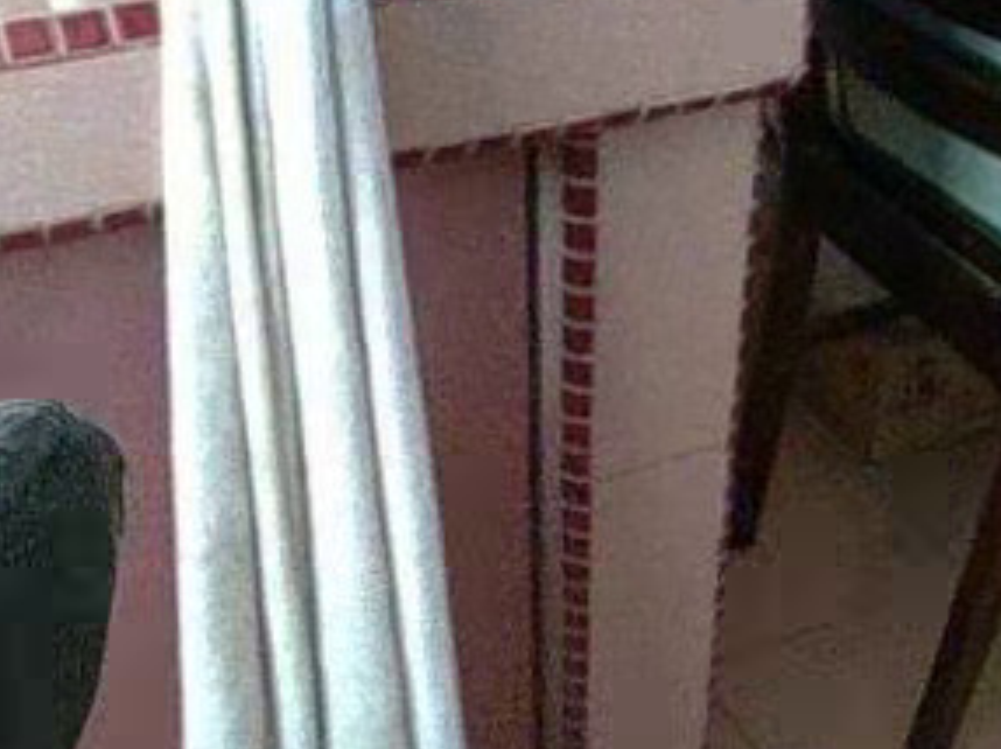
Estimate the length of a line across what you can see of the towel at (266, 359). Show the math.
True size ≈ 9.9 cm
Edge pixels: (172, 370), (415, 342)
Size in pixels = √((415 − 172)² + (370 − 342)²) = 245 px
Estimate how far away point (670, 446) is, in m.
0.78
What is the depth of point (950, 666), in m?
1.00
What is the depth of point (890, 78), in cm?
90.9
